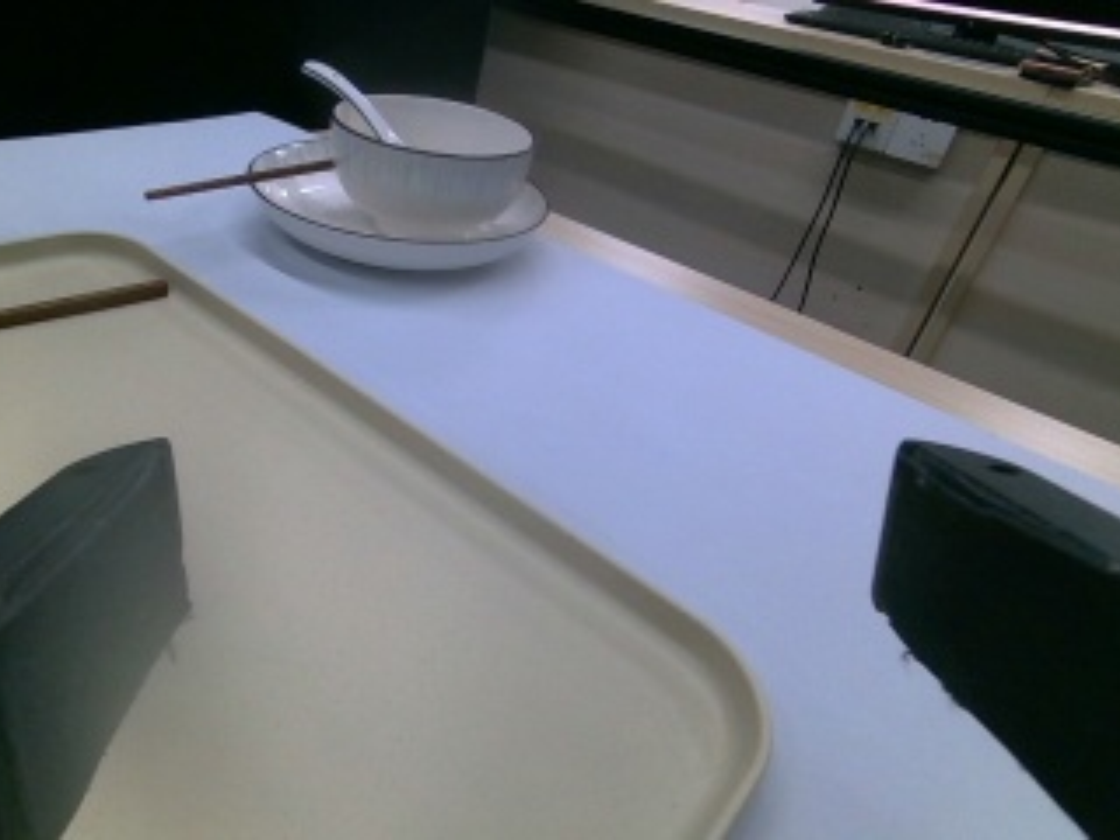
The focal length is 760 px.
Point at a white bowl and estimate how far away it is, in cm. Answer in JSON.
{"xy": [439, 183], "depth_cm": 38.5}
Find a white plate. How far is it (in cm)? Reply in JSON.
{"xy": [495, 239], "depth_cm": 40.8}
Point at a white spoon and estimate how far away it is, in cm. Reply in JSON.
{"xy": [316, 68], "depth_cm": 43.2}
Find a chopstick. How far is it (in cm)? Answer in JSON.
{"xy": [78, 306], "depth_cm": 33.3}
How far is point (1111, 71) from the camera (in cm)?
114.7
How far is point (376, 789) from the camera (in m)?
0.179
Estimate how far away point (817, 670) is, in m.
0.227
